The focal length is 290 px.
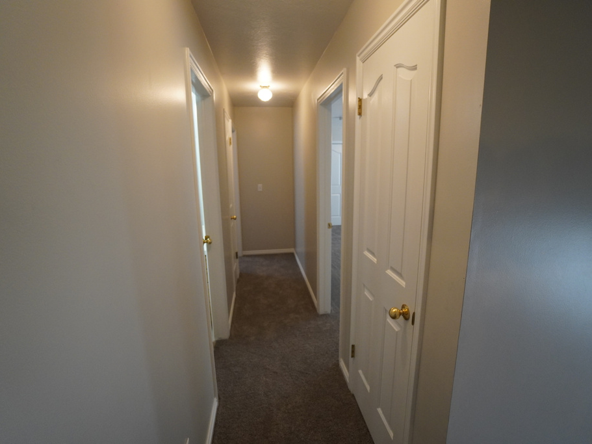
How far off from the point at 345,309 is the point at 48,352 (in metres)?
1.73

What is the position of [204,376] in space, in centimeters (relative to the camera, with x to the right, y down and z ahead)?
(-50, 84, 160)

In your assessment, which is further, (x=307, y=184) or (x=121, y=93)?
(x=307, y=184)

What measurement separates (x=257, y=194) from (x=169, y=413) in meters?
3.77

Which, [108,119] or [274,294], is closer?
[108,119]

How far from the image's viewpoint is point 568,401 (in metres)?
1.00

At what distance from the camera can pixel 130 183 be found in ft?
2.57

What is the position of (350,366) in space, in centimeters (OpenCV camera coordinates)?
(37, 97, 191)

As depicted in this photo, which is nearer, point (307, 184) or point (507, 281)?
point (507, 281)

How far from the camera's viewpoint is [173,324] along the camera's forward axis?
3.65ft

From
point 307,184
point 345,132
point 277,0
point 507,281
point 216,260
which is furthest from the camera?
point 307,184

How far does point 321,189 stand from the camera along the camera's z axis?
2653 millimetres

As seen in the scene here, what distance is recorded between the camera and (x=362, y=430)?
5.34 feet

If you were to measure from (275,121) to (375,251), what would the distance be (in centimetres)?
352

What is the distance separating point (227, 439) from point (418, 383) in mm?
1161

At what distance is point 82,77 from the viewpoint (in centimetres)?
59

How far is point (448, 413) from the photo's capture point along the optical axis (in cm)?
89

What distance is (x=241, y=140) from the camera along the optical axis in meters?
4.45

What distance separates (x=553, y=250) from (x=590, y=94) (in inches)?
18.4

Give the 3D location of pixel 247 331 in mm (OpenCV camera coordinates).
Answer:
(-432, 999, 2656)

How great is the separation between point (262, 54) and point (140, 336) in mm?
2166

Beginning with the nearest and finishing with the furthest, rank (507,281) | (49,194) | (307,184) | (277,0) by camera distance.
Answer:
(49,194), (507,281), (277,0), (307,184)

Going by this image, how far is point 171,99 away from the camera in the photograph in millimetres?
1169
